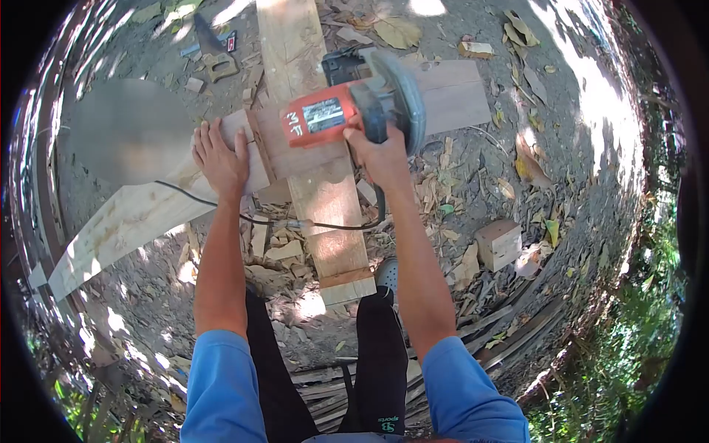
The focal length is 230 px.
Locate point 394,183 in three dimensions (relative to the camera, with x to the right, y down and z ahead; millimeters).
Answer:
(62, -49, 307)

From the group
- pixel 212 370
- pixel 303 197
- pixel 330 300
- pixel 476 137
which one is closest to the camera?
pixel 212 370

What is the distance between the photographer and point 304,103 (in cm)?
33.2

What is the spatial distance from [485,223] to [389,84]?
893 mm

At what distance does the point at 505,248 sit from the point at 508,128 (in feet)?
1.875

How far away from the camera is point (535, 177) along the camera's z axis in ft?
2.884

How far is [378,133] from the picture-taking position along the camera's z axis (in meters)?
0.282

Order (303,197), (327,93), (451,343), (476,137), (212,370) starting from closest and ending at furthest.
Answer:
(212,370) → (451,343) → (327,93) → (303,197) → (476,137)

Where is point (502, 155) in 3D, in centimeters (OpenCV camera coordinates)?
(71.9, -30.2, 86.5)

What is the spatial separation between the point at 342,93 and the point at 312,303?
0.897m

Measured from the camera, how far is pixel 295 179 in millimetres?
567

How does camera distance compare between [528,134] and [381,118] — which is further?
[528,134]

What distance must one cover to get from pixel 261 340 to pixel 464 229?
969 mm

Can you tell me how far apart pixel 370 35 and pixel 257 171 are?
0.756 metres

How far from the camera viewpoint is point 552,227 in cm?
94.7

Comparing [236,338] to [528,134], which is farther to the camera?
[528,134]

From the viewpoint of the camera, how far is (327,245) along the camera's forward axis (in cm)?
70.2

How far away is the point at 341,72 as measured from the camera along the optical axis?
37.6 centimetres

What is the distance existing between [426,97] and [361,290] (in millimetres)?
563

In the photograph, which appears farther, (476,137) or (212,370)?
(476,137)

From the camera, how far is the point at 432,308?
0.962 ft

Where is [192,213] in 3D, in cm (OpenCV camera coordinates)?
(-35.0, -1.4, 41.5)

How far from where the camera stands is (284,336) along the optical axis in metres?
1.005
